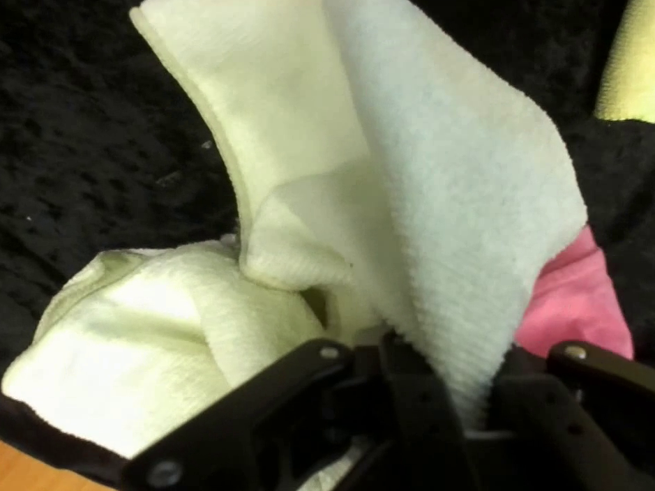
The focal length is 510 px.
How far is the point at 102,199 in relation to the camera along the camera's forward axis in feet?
0.840

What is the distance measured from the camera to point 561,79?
0.234 meters

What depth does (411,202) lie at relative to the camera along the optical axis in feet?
0.404

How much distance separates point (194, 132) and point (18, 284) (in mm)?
133

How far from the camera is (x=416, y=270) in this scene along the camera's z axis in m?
0.122

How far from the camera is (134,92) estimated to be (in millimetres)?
234

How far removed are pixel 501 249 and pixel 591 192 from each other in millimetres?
166

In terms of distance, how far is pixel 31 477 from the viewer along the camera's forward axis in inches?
13.63

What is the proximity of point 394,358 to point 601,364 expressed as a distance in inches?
1.83

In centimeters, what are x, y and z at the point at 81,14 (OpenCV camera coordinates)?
(-10.5, -9.9, 21.9)

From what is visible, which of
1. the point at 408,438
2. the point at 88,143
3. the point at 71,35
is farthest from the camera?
the point at 88,143

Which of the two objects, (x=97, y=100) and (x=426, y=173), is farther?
(x=97, y=100)

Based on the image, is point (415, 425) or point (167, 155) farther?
point (167, 155)

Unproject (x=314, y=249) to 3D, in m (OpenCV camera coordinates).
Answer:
(-0.004, 0.001, 0.159)

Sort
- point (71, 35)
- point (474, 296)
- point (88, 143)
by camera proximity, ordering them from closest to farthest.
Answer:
1. point (474, 296)
2. point (71, 35)
3. point (88, 143)

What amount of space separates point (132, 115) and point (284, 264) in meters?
0.127

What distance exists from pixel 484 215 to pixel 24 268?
249 mm

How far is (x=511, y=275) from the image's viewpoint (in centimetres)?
12.3

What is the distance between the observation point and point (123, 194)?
255 millimetres

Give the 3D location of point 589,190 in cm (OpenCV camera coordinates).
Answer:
(13.2, -2.8, 25.9)

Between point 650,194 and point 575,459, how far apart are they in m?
0.228

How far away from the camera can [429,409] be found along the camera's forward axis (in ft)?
0.306

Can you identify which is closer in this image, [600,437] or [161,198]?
[600,437]
